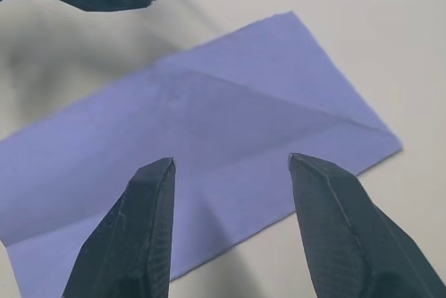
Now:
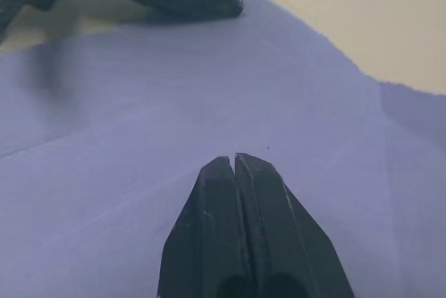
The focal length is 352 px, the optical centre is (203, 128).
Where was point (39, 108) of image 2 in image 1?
[102, 164]
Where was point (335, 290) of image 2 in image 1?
on the gripper
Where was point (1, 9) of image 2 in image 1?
moved
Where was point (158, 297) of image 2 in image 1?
on the gripper
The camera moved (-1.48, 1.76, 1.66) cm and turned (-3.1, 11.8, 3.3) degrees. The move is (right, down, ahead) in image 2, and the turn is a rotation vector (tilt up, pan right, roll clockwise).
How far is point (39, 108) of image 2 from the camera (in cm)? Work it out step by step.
Match in image 1: (102, 164)
Lens distortion: small
Corrected for the turn = (102, 164) rotated by (3.1, -11.8, -3.3) degrees = (20, 155)
Disparity in y = 155 - 108 = 47 px
Pixels from centre = 155 - 128 = 27 px
Depth = (focal length · move down - pixels from centre · move ahead) / disparity = (352 · 1.76 - 27 · 1.66) / 47 = (619.52 - 44.82) / 47 = 574.7 / 47 = 12.2 cm
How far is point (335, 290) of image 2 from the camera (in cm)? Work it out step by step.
Match in image 1: it moves with the camera, so can't triangulate
Depth ≈ 5.6 cm
